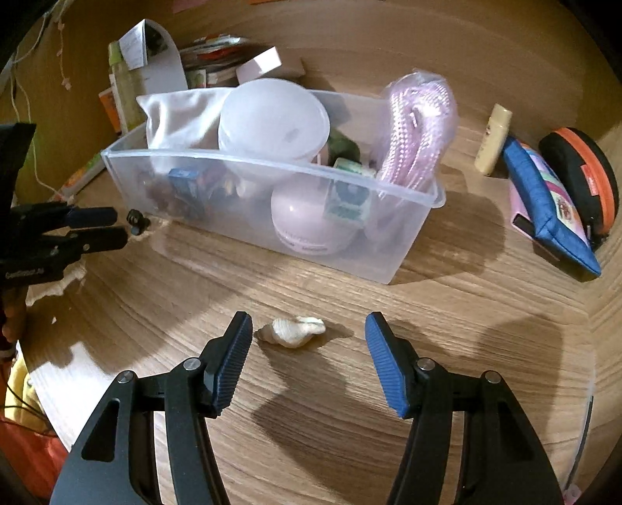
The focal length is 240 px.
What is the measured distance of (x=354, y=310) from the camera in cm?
13.8

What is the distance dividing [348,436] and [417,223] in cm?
10.8

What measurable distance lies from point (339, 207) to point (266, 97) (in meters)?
0.081

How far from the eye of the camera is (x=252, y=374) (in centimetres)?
11.4

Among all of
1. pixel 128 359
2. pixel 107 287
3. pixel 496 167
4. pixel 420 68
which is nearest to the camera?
pixel 128 359

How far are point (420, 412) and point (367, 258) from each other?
0.092m

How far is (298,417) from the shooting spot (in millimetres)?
100

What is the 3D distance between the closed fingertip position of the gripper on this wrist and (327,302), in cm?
2.0

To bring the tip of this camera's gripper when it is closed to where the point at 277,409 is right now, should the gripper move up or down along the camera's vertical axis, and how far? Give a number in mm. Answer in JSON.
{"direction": "down", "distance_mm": 39}

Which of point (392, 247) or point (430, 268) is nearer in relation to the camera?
point (392, 247)

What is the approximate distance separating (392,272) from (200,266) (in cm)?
12.8

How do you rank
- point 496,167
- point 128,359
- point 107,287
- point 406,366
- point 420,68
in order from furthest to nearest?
point 496,167 → point 420,68 → point 107,287 → point 128,359 → point 406,366

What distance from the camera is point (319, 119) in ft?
0.406

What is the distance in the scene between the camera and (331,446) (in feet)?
0.294

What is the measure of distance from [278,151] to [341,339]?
10.6cm

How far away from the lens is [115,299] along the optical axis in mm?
139

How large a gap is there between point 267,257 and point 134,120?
14.40 inches

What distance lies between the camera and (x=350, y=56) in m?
0.243

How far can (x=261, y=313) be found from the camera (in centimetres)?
13.7

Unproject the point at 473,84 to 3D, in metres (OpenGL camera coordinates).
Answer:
(0.220, 0.231, -0.196)

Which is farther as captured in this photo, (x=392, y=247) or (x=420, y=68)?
(x=420, y=68)

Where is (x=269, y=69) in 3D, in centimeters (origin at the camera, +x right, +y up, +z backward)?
(-4.8, 24.1, -23.4)

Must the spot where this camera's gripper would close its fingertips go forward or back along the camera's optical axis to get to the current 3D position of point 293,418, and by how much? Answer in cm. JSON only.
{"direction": "back", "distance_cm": 3.0}

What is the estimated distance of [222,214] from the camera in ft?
0.502

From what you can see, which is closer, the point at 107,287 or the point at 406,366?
the point at 406,366

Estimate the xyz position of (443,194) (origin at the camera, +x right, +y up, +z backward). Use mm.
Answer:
(59, 28, -90)

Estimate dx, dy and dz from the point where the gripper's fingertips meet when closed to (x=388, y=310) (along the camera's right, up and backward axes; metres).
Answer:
(0.048, 0.005, -0.008)
